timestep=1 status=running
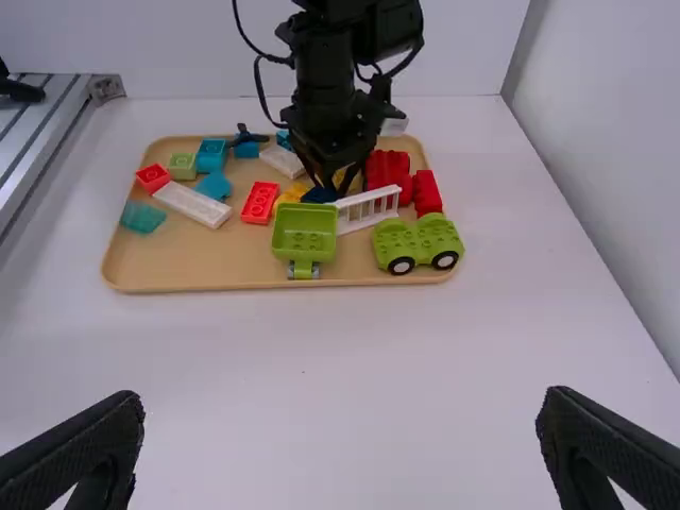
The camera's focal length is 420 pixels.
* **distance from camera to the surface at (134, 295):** 42.2 centimeters
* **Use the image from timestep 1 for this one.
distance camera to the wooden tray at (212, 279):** 43.7 centimeters
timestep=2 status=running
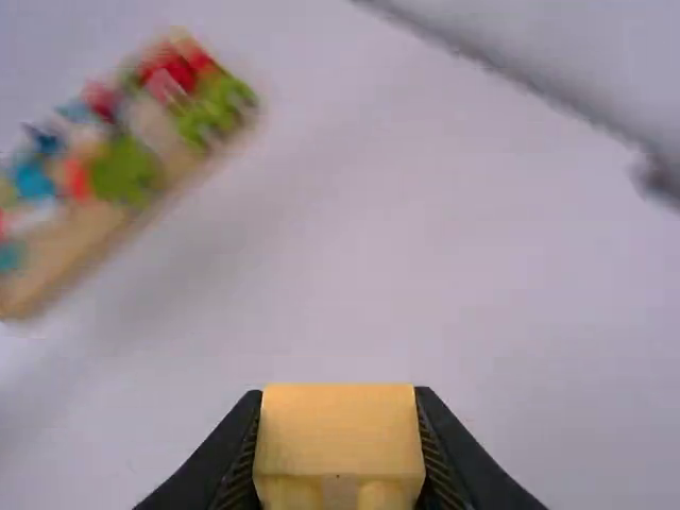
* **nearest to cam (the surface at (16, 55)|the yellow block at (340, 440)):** the yellow block at (340, 440)
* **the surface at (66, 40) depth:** 64.6 centimeters
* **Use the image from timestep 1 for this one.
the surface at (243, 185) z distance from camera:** 53.5 centimeters
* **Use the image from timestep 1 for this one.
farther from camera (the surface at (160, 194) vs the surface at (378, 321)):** the surface at (160, 194)
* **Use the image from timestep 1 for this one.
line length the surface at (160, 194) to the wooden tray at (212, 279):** 14.3 centimeters
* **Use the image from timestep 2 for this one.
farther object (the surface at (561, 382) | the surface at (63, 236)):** the surface at (63, 236)
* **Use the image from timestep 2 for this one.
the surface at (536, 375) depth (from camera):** 26.8 centimeters
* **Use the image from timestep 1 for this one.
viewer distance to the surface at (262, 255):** 46.0 centimeters
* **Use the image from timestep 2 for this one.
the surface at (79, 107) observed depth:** 56.5 centimeters
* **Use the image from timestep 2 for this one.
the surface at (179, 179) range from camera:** 44.7 centimeters
